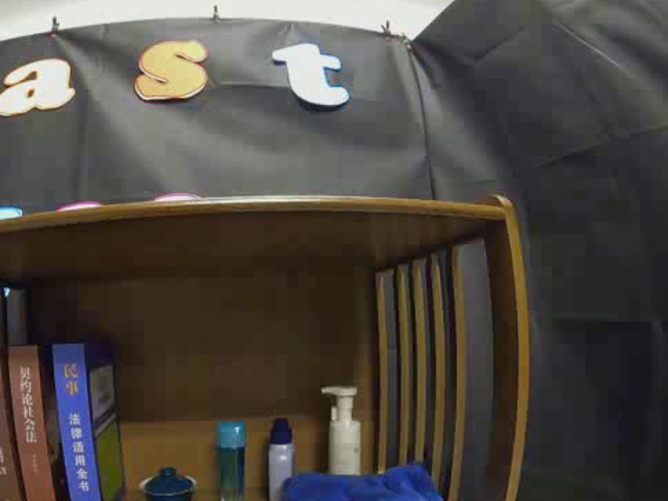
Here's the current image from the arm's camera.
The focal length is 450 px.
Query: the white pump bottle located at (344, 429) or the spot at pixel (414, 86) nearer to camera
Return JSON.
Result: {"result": "white pump bottle located at (344, 429)"}
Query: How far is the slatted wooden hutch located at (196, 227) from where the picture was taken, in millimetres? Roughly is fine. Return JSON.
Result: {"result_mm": 375}
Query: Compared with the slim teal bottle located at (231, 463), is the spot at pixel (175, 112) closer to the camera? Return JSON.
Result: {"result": false}
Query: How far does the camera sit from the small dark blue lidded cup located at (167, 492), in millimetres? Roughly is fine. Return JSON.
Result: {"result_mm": 466}
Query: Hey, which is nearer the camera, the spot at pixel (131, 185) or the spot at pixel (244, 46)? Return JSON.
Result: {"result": "spot at pixel (131, 185)"}
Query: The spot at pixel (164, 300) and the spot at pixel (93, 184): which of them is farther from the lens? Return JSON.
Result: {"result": "spot at pixel (93, 184)"}
